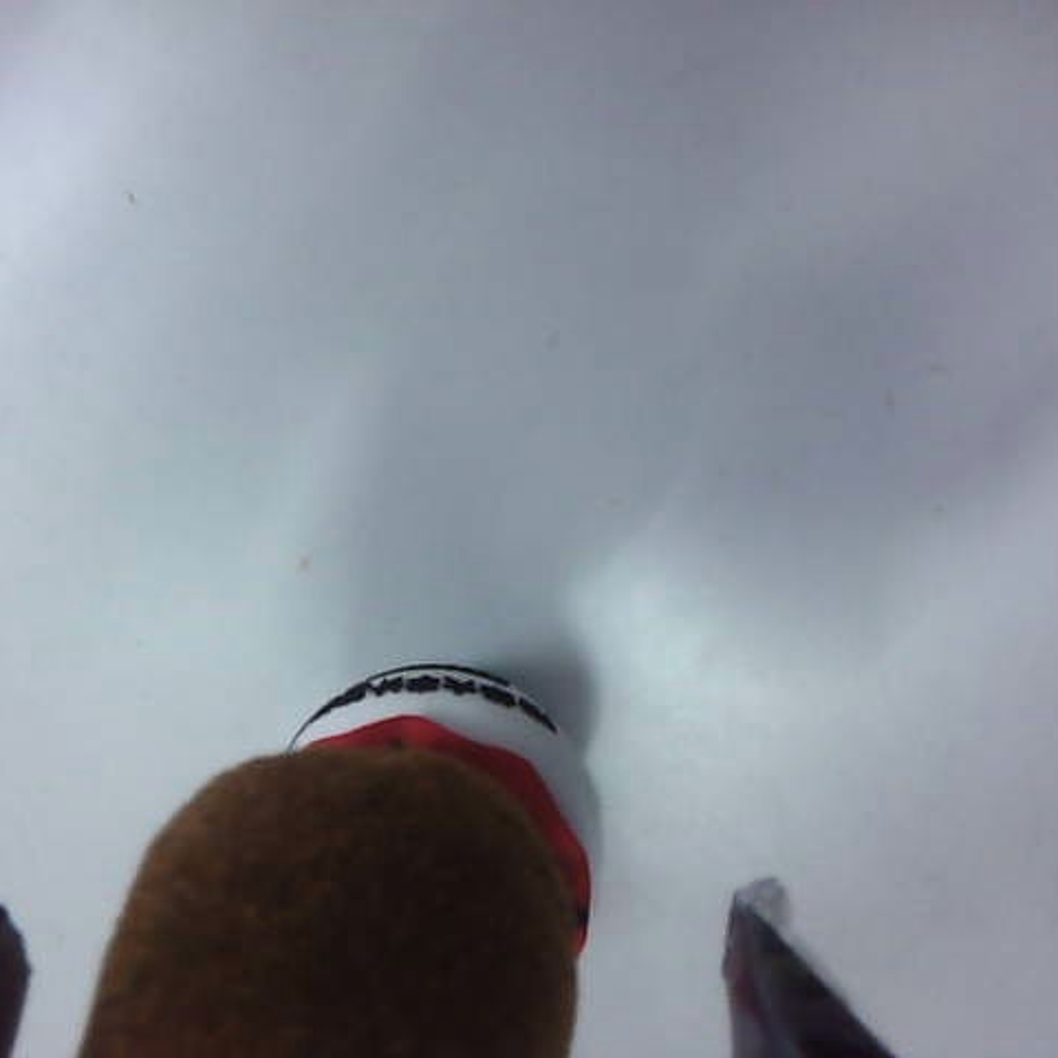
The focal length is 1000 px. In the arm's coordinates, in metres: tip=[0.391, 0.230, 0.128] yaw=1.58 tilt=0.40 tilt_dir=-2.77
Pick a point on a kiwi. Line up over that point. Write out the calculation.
Kiwi: at (336, 904)
Going straight down, the gripper lands at: (373, 915)
Offset right in the picture ≈ -0.002 m
Offset up in the picture ≈ 0.003 m
Picture right, in the arm's axes = (cos(yaw), sin(yaw)) = (cos(1.58), sin(1.58)) = (-0.009, 1.000)
Picture up, in the arm's axes = (-sin(yaw), cos(yaw)) = (-1.000, -0.009)
Move = offset right * picture right + offset up * picture up = -0.002 * (-0.009, 1.000) + 0.003 * (-1.000, -0.009) = (-0.003, -0.002) m
Target = tip + move = (0.391, 0.230) + (-0.003, -0.002) = (0.388, 0.228) m
Length of the move = sqrt((-0.003)^2 + (-0.002)^2) = 0.004 m
Lined up already (within 0.02 m)? 0.004 < 0.02, so yes
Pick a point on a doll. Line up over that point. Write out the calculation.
Doll: at (558, 759)
Going straight down, the gripper lands at: (373, 915)
Offset right in the picture ≈ 0.013 m
Offset up in the picture ≈ -0.015 m, ignoring height (the point only appears above the landing spot because of the viewpoint)
Picture right, in the arm's axes = (cos(yaw), sin(yaw)) = (cos(1.58), sin(1.58)) = (-0.009, 1.000)
Picture up, in the arm's axes = (-sin(yaw), cos(yaw)) = (-1.000, -0.009)
Move = offset right * picture right + offset up * picture up = 0.013 * (-0.009, 1.000) + (-0.015) * (-1.000, -0.009) = (0.015, 0.013) m
Target = tip + move = (0.391, 0.230) + (0.015, 0.013) = (0.406, 0.243) m
Length of the move = sqrt(0.015^2 + 0.013^2) = 0.01985 m
Lined up already (within 0.02 m)? 0.01985 < 0.02, so yes
